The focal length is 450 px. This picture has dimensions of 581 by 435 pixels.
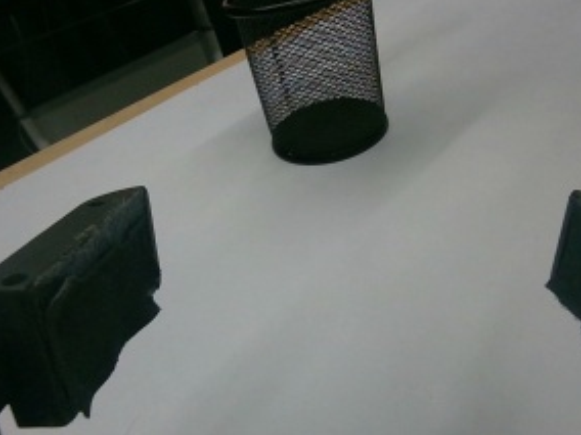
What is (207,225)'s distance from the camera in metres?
0.27

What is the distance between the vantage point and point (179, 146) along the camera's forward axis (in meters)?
0.37

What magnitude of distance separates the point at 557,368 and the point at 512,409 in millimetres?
23

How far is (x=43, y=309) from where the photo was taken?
2.48 inches

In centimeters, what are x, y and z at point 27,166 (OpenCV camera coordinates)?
(-25.2, -4.9, 44.7)

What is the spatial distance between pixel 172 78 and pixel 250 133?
161.5 centimetres

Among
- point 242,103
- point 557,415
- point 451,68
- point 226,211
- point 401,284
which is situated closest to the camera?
point 557,415

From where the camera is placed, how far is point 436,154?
0.878ft

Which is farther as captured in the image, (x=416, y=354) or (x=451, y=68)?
(x=451, y=68)

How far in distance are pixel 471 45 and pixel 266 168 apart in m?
0.23

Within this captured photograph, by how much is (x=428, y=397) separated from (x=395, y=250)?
7.7 centimetres

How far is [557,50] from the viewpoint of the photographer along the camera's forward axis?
34.1 centimetres

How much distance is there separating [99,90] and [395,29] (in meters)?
1.46

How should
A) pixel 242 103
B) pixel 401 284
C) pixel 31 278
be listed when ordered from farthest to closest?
pixel 242 103
pixel 401 284
pixel 31 278

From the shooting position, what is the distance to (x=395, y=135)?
296 mm

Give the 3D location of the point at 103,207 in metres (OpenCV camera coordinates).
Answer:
(-0.033, -0.002, 0.082)

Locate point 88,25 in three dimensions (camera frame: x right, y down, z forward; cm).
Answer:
(-71.5, -68.6, 164.7)

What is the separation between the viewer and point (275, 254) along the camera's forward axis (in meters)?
0.23

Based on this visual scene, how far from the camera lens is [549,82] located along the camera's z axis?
304 millimetres

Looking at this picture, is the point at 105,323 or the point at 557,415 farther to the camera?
the point at 557,415

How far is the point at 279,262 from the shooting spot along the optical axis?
227 millimetres

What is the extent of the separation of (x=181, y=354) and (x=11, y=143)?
5.266 feet

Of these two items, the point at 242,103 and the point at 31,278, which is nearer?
the point at 31,278
